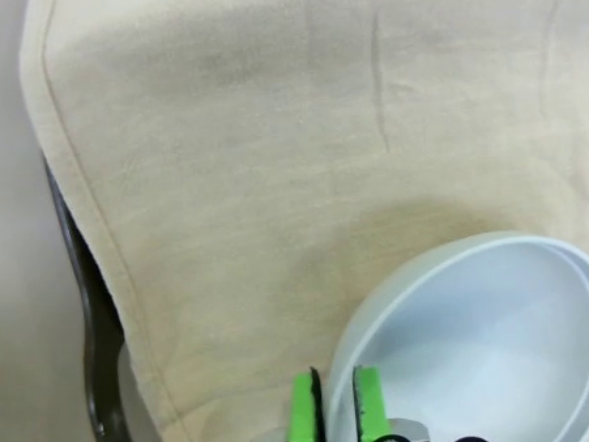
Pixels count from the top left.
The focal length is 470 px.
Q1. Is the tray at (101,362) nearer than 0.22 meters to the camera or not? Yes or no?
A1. Yes

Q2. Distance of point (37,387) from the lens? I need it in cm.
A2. 16.0 centimeters

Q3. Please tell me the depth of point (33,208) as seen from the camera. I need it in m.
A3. 0.150 meters

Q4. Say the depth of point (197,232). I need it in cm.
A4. 16.3 centimeters

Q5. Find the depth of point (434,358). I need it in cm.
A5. 16.6 centimeters

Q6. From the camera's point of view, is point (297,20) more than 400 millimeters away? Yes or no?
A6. No

